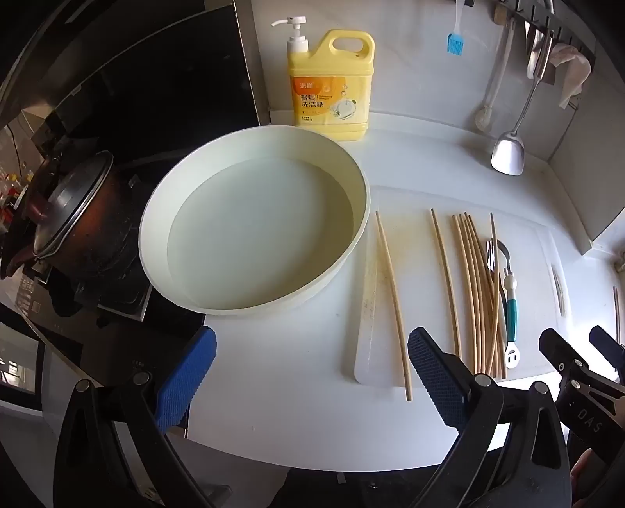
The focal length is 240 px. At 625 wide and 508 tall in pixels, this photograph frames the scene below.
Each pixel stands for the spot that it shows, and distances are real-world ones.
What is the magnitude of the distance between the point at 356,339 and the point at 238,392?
0.467 feet

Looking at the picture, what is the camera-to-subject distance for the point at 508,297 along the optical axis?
0.747 feet

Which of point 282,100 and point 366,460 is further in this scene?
point 282,100

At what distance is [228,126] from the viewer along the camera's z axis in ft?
1.269

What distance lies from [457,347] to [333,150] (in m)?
0.289

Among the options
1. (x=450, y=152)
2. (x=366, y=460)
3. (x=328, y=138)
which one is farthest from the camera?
(x=450, y=152)

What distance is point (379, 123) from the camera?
1.383ft

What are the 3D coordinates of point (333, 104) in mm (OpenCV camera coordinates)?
(35, -259, 332)

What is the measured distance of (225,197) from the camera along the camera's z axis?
324 mm

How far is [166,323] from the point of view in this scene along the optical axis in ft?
0.874

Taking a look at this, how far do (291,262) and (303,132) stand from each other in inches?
7.45

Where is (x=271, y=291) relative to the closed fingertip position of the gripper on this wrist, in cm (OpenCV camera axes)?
(-4.4, -0.3, 12.4)

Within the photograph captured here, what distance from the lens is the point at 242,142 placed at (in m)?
0.331

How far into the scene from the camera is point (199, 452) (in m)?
0.189

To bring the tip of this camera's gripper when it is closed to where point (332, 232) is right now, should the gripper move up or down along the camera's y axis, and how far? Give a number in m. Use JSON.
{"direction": "up", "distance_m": 0.070}

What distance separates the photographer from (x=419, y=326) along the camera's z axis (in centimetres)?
23.8

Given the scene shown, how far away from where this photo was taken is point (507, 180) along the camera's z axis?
36.1cm

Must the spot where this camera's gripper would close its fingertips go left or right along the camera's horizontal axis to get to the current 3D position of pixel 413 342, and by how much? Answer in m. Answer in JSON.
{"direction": "right", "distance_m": 0.048}

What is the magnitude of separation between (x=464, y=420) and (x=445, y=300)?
0.224 meters

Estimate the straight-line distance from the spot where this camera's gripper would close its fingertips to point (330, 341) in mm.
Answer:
130

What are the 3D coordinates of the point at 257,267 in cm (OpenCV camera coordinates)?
(-6.3, 0.7, 26.8)

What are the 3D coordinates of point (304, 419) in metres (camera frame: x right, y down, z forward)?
(-0.008, 0.164, 0.210)

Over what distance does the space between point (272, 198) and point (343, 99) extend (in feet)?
0.677

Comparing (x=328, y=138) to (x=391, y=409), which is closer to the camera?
(x=391, y=409)

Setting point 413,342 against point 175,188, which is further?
point 175,188

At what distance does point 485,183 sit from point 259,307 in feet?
1.467

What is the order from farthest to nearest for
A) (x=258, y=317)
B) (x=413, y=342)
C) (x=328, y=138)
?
1. (x=328, y=138)
2. (x=258, y=317)
3. (x=413, y=342)
